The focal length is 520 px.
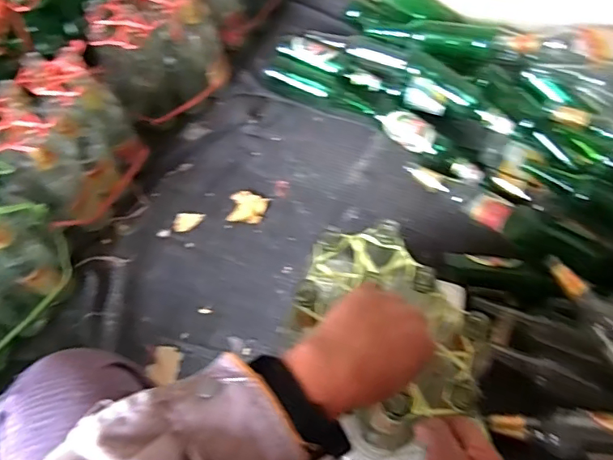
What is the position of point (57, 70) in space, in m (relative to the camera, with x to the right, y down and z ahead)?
(-0.453, -0.291, 0.921)

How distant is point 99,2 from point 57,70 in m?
0.162

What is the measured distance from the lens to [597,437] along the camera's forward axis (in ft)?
2.556

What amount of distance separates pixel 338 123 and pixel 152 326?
0.559 meters

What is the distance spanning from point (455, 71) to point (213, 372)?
0.871 meters

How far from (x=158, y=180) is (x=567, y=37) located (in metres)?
0.856

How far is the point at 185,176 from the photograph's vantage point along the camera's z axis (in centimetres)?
109.9

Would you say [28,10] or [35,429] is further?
[28,10]

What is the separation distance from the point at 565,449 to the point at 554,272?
26.4 centimetres

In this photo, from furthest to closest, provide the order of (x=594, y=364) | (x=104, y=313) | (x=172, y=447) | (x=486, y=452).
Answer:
(x=104, y=313) > (x=594, y=364) > (x=486, y=452) > (x=172, y=447)

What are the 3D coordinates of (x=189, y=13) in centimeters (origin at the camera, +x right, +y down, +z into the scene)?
(-23.5, -43.2, 100.7)

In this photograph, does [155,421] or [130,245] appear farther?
[130,245]

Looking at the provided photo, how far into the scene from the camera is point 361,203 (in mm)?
1047

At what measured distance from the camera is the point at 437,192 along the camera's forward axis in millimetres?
1002

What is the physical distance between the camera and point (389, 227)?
1.916 feet

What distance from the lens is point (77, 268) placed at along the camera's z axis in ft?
3.261

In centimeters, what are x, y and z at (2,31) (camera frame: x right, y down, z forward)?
(-59.4, -38.7, 98.4)

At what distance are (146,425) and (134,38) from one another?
788 mm

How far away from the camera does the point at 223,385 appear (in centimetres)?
37.4

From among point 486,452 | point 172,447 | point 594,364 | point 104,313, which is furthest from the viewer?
point 104,313

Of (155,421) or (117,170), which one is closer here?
(155,421)

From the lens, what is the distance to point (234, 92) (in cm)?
117.1

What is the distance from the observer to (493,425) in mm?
824
